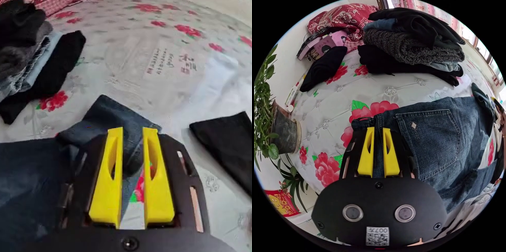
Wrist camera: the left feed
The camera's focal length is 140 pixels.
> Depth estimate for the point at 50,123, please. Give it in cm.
roughly 47.3 cm
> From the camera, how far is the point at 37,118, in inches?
roughly 19.0 in
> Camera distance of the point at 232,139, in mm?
roughly 436 mm
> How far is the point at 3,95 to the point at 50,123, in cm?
roughly 23.8 cm
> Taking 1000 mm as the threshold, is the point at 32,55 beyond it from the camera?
no
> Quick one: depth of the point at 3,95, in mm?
roughly 430 mm
